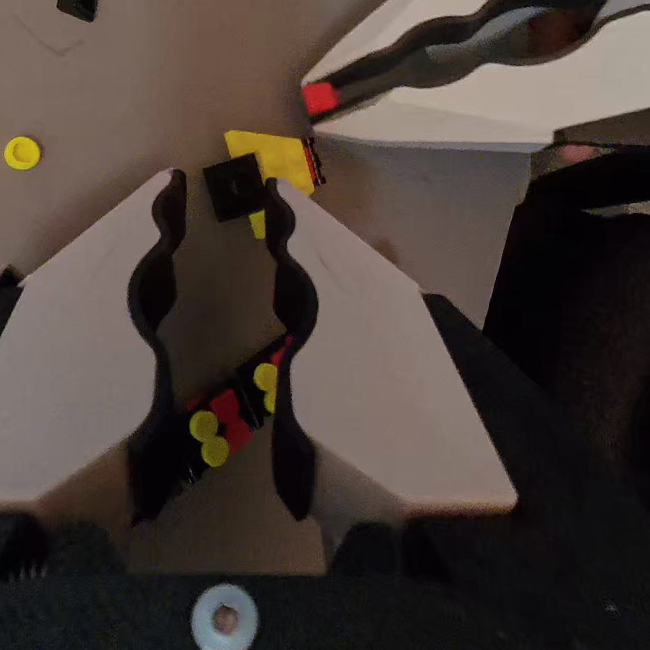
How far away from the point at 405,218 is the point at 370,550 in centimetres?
17.3

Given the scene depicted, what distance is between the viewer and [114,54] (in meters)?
0.137

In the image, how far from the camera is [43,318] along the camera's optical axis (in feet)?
0.275

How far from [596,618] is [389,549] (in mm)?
19

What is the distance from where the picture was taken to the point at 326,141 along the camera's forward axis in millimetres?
192

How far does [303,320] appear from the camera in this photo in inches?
4.14

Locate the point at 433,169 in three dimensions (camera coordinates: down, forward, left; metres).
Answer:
(-0.065, 0.233, -0.043)

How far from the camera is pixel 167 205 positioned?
11.9 centimetres

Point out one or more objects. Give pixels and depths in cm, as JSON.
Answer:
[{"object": "long black strip build", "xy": [228, 423], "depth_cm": 16.2}, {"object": "small red brick", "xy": [319, 98], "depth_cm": 15.9}, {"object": "black square plate", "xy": [235, 186], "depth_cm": 15.5}, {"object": "small yellow wedge assembly", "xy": [279, 157], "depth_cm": 16.0}]

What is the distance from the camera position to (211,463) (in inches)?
6.24

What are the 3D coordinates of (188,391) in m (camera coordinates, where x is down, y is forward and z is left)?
(0.018, 0.163, 0.040)

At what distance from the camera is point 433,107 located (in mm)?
153

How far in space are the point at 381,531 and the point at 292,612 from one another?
1.4 centimetres

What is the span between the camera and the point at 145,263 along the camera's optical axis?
9.7cm
